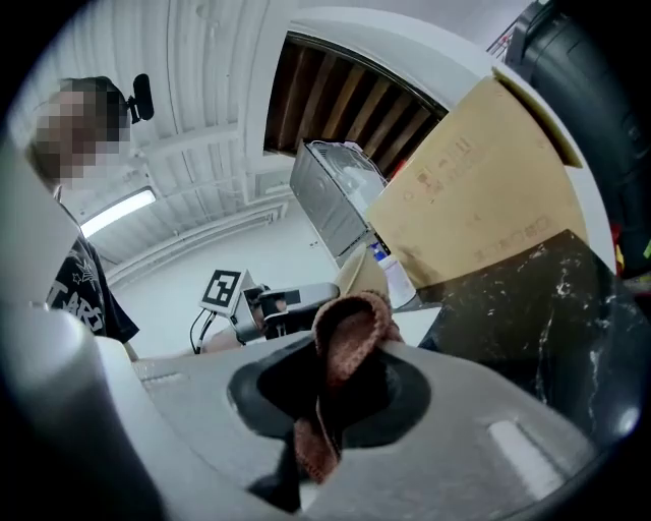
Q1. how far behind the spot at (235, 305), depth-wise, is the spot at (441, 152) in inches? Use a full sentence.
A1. Along the viewing axis, the spot at (441, 152) lies beyond the spot at (235, 305) by 3.8 inches.

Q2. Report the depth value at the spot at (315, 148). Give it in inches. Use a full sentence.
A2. The estimated depth of the spot at (315, 148) from the camera is 39.0 inches.

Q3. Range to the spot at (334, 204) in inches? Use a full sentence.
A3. The estimated depth of the spot at (334, 204) from the camera is 39.7 inches.

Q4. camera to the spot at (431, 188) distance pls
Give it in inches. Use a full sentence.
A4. The distance from the camera to the spot at (431, 188) is 12.7 inches.

